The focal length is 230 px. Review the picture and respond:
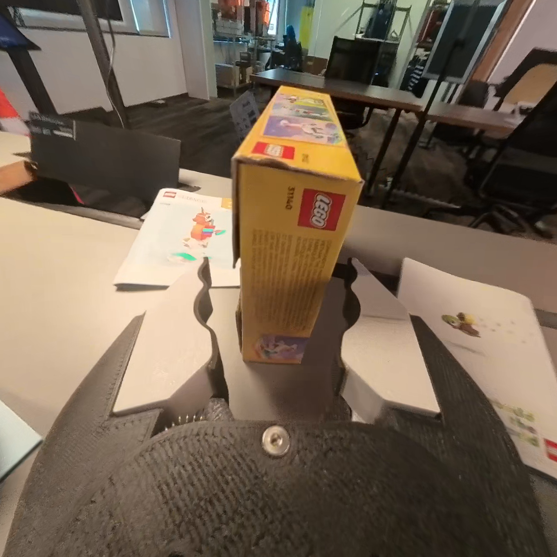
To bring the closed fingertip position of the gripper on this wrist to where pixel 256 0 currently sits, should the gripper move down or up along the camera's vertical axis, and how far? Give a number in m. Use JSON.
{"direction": "up", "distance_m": 5.409}

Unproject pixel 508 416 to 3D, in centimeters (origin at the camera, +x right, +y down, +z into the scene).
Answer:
(16.0, 9.6, 16.3)

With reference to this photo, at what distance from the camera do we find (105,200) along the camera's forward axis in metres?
0.38

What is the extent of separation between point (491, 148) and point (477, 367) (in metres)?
1.92

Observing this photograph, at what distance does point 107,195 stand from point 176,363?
0.42 metres

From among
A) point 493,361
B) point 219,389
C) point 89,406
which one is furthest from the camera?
point 493,361

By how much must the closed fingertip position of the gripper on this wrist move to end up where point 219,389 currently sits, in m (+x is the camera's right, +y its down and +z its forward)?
(-0.039, 0.088, 0.003)

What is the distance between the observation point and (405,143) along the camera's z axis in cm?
348.1

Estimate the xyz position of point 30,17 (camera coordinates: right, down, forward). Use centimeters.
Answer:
(-217.7, -229.2, 205.5)

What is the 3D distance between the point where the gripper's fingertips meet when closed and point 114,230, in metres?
0.23

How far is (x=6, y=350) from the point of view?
0.540 ft

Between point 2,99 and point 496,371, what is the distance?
1657 millimetres

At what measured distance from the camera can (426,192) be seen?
230.2cm

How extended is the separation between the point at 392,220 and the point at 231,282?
262 mm

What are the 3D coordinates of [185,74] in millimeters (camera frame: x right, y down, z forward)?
(-1626, -3569, 4086)

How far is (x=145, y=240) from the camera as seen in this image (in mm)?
252

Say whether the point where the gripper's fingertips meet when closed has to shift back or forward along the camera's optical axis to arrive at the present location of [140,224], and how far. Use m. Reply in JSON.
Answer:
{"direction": "forward", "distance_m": 0.129}

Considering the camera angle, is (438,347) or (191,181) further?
(191,181)

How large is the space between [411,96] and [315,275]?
2.45 meters

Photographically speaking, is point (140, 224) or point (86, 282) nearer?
point (86, 282)

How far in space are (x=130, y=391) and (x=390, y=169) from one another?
3.16 meters

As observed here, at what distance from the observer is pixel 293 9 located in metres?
4.63

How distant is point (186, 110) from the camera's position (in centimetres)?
359.3

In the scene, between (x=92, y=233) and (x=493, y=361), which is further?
(x=92, y=233)

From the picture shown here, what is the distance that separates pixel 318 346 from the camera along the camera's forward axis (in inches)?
7.50

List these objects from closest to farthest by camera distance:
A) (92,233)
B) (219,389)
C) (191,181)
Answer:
(219,389) → (92,233) → (191,181)

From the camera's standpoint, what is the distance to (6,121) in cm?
95.4
